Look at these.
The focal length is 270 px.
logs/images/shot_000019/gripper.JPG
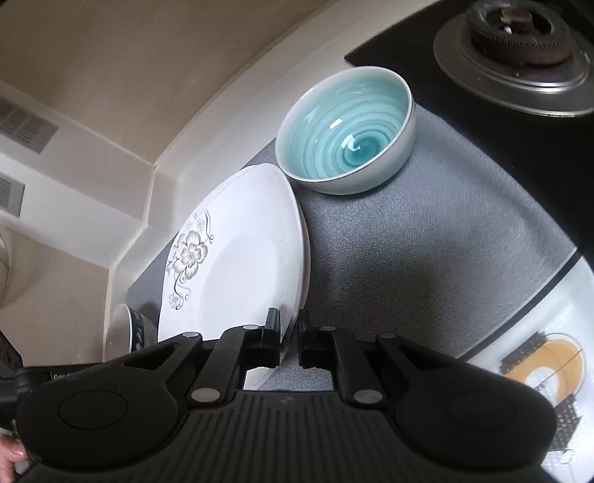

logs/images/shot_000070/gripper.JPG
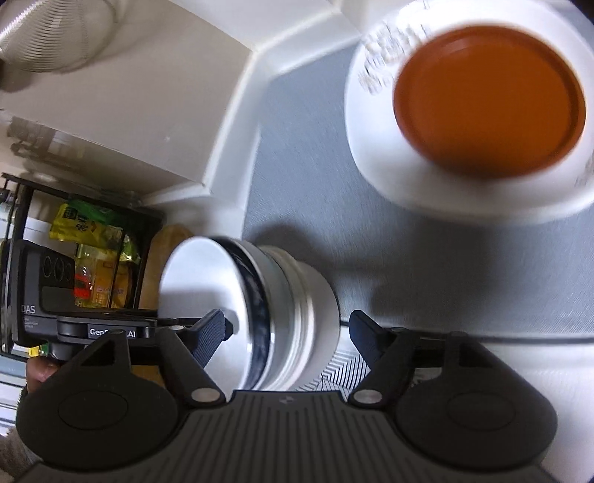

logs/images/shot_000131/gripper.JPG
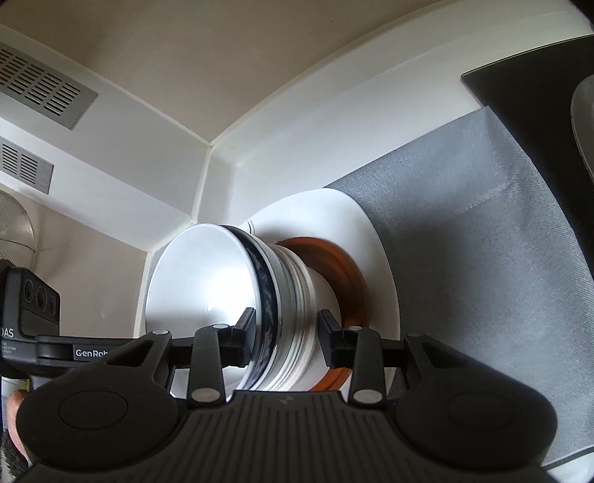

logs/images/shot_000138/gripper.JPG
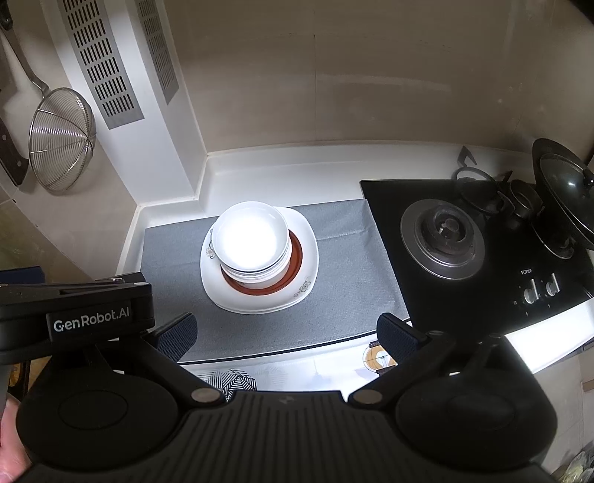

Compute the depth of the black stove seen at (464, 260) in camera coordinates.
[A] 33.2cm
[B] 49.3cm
B
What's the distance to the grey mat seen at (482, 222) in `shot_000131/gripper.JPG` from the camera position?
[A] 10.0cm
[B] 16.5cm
B
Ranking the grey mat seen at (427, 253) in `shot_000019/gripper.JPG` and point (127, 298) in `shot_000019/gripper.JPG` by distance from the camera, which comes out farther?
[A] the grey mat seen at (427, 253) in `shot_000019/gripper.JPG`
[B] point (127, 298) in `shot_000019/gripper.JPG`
B
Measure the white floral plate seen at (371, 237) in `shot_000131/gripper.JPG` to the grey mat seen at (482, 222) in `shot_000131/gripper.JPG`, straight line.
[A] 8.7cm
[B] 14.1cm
A
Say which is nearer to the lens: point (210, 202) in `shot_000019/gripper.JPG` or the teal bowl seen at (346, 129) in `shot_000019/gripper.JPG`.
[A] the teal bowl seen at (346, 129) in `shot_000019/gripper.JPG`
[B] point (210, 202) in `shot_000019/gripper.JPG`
A
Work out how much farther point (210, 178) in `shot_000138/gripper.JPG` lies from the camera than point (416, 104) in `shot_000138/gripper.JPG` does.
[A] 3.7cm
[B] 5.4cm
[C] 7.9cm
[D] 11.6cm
D
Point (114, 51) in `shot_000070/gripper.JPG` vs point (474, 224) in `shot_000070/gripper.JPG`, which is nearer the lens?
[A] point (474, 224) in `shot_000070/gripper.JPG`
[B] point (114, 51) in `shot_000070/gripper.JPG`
A
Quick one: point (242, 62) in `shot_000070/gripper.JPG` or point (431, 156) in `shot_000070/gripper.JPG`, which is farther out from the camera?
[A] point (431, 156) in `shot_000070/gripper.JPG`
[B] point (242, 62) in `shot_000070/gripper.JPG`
B
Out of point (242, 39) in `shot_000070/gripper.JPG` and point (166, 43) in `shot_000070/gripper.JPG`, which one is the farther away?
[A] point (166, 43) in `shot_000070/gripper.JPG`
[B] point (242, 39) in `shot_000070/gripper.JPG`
B
